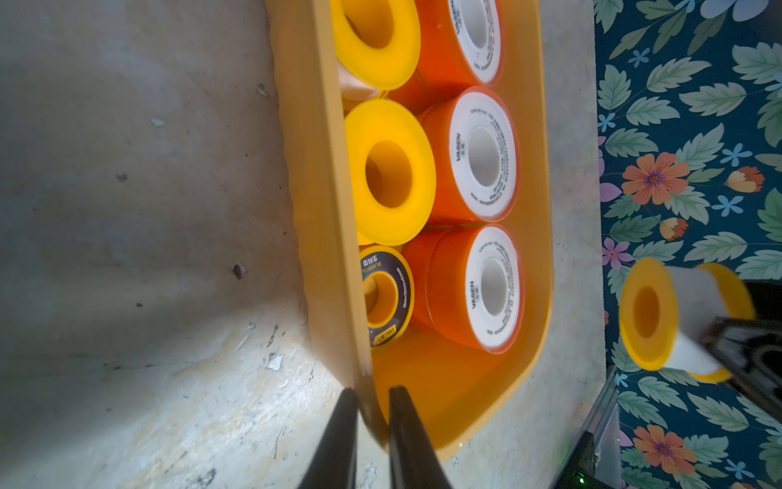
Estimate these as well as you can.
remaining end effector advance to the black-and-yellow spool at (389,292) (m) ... 0.051
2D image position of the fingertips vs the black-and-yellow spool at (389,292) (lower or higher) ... lower
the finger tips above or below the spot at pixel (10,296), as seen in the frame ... below
